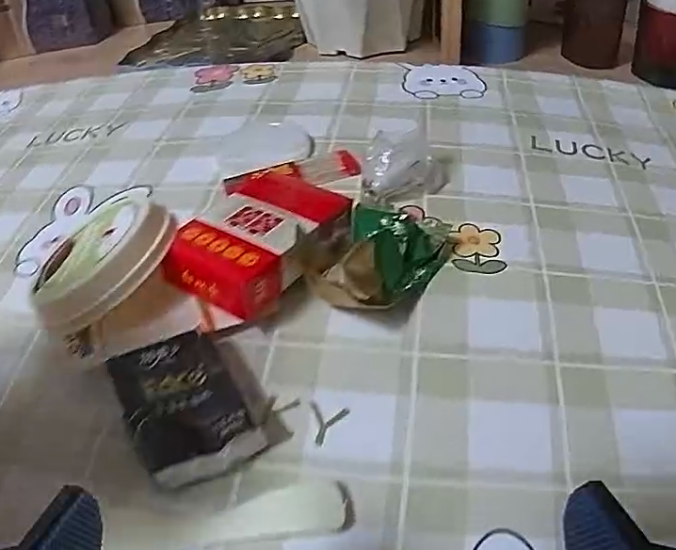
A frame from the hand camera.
Range to the cream plastic fork @ [241, 528], in centimetres? Digits only. 20.1
How far would I have to move to get from the cream plastic fork @ [241, 528] to the tub @ [104, 269] in a straight line, in centimetres? Digits only. 12.9
depth from camera for the surface at [451, 79]
(Unit: centimetres) Digits only. 47.5
Tell me the distance between the camera and the black packet @ [194, 406]. (Unit: centimetres) Digits only. 22.3
farther from camera: the tub @ [104, 269] or the surface at [535, 88]? surface at [535, 88]
